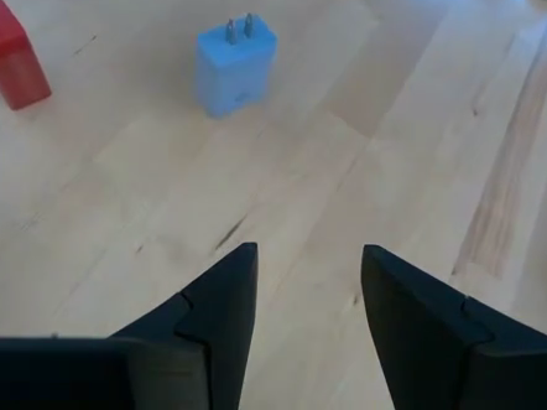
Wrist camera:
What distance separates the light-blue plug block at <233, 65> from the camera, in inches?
roughly 9 inches
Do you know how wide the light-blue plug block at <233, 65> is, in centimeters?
roughly 6 centimeters
